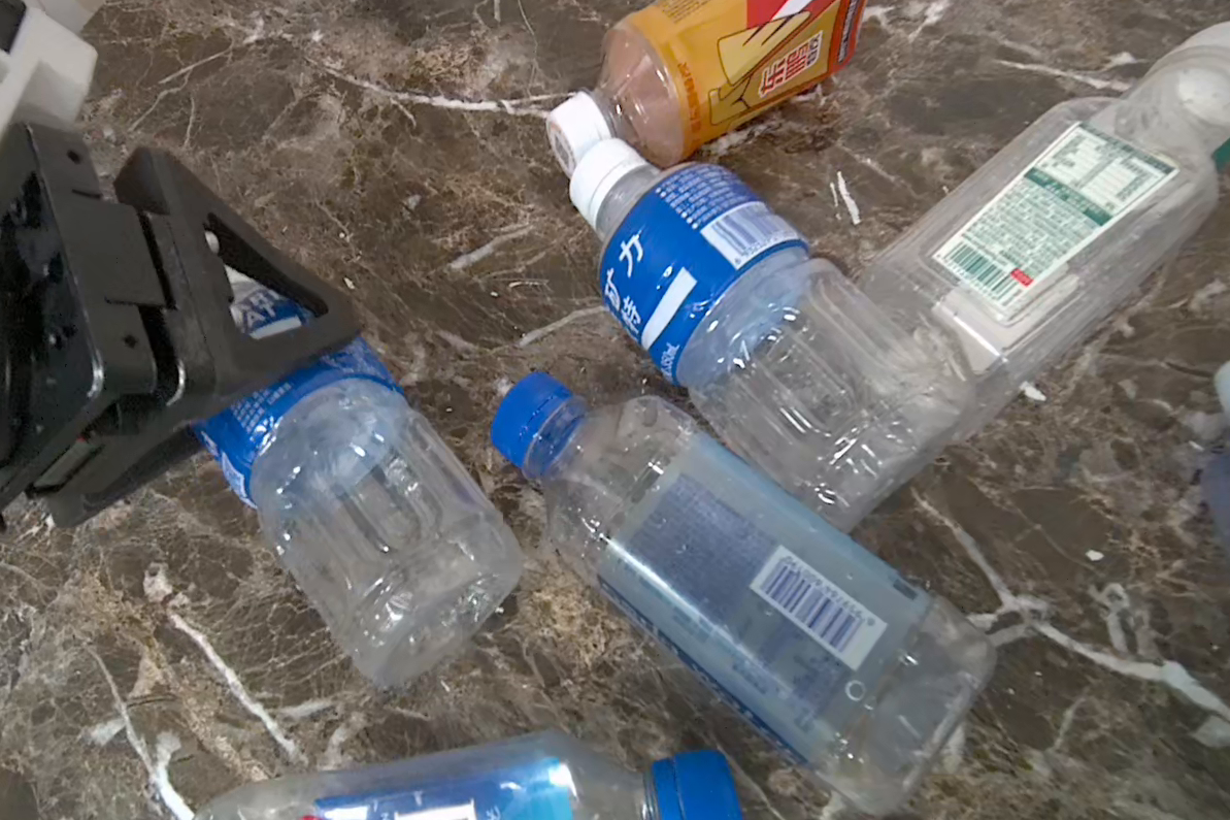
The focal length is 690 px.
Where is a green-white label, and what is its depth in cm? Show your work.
Location: (1096, 174)
Endpoints: (1019, 174), (1085, 247)
Span in the image = sqrt((1085 - 1019)**2 + (247 - 174)**2) = 98 px
Physical span ~ 2.9 cm
Distance = focal length * physical span / span in the image = 690 * 2.9 / 98 = 20.4 cm
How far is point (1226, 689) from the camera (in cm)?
21.0
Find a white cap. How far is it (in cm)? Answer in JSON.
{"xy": [608, 162], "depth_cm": 26.6}
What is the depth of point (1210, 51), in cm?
23.4
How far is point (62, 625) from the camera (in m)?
0.30
